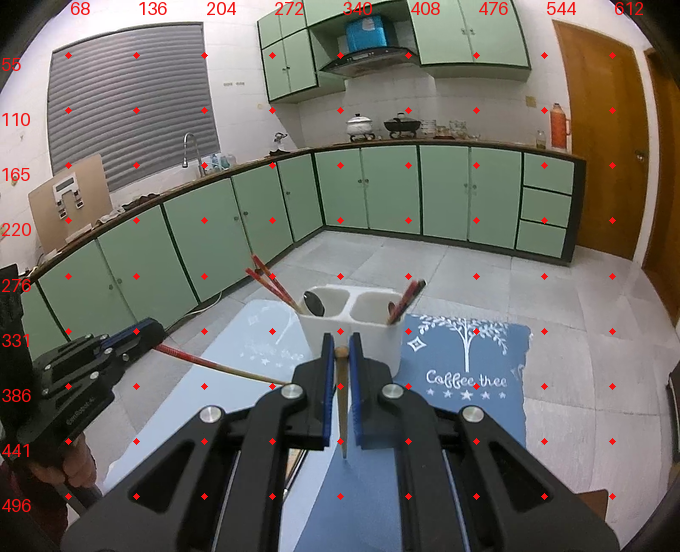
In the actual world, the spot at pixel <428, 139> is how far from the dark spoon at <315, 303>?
1.67 m.
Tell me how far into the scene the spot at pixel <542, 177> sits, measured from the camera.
1.18 m.
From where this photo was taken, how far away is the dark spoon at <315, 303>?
0.39 m.
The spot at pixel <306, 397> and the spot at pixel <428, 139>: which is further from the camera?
The spot at pixel <428, 139>.
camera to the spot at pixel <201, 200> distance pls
1.34 m.
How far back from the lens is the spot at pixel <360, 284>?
1.56 m.
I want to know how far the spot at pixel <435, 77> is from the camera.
1.56 m.
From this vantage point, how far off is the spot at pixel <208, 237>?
1.44 m.
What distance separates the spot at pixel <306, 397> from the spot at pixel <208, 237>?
1.61 m.
